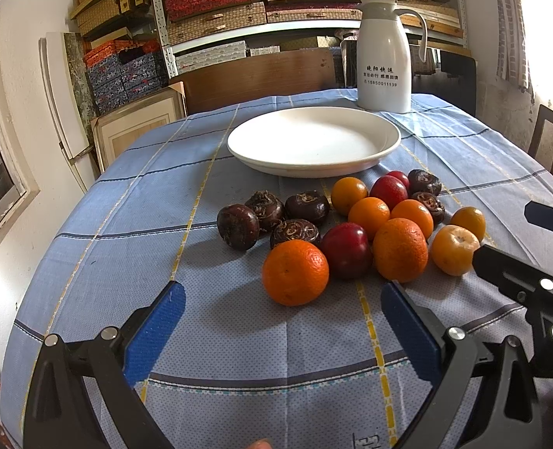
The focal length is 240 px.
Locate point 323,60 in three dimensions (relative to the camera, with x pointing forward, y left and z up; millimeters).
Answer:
(1043, -247, 877)

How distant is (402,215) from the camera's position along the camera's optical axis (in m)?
0.177

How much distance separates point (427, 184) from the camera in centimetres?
21.9

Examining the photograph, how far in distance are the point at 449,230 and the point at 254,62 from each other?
1.258 m

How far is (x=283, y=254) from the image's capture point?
15.4cm

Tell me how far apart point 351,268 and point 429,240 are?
0.092 m

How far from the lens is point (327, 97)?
0.607m

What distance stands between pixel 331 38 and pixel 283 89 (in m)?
0.446

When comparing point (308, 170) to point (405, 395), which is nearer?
point (405, 395)

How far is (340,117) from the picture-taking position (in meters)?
0.404

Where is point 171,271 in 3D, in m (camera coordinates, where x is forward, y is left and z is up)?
(0.206, 0.098, -0.045)

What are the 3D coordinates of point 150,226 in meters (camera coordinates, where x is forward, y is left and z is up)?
(0.265, 0.154, -0.003)

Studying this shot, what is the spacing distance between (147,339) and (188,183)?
0.952 ft

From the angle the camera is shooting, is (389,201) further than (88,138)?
No

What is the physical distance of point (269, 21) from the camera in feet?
2.950

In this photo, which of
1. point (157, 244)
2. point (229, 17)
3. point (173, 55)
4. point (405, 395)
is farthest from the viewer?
point (173, 55)

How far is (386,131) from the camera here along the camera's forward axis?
322 millimetres

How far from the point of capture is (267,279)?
153 mm

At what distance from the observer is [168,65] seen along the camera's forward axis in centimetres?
100.2

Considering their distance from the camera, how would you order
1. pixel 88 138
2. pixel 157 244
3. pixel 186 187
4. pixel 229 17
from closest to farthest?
pixel 157 244 < pixel 186 187 < pixel 229 17 < pixel 88 138

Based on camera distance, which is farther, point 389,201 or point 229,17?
point 229,17

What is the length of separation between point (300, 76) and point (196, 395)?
1336mm

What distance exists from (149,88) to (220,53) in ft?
1.569
